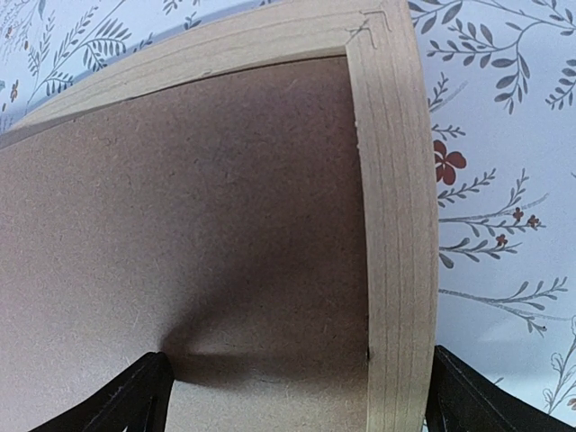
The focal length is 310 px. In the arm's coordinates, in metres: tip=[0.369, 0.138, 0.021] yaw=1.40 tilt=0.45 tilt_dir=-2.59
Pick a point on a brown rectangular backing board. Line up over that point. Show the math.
Brown rectangular backing board: at (184, 220)
Spot straight below the gripper: (297, 363)
Gap right in the picture ≈ -0.039 m
Gap up in the picture ≈ 0.050 m
Picture right, in the arm's axes = (cos(yaw), sin(yaw)) = (cos(1.40), sin(1.40)) = (0.170, 0.985)
Picture up, in the arm's axes = (-sin(yaw), cos(yaw)) = (-0.985, 0.170)
Move = gap right × picture right + gap up × picture up = -0.039 × (0.170, 0.985) + 0.050 × (-0.985, 0.170) = (-0.056, -0.030) m
Target = tip + move = (0.369, 0.138) + (-0.056, -0.030) = (0.313, 0.108) m
Length of the move = √((-0.056)² + (-0.030)²) = 0.064 m
Lined up to begin with (within 0.02 m)? 0.064 ≥ 0.02, so no
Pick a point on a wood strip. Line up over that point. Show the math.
Wood strip: at (392, 119)
Spot straight below the gripper: (297, 363)
Gap right in the picture ≈ 0.030 m
Gap up in the picture ≈ 0.078 m
Picture right, in the arm's axes = (cos(yaw), sin(yaw)) = (cos(1.40), sin(1.40)) = (0.170, 0.985)
Picture up, in the arm's axes = (-sin(yaw), cos(yaw)) = (-0.985, 0.170)
Move = gap right × picture right + gap up × picture up = 0.030 × (0.170, 0.985) + 0.078 × (-0.985, 0.170) = (-0.072, 0.043) m
Target = tip + move = (0.369, 0.138) + (-0.072, 0.043) = (0.297, 0.181) m
Length of the move = √((-0.072)² + 0.043²) = 0.084 m
Lined up to begin with (within 0.02 m)? 0.084 ≥ 0.02, so no
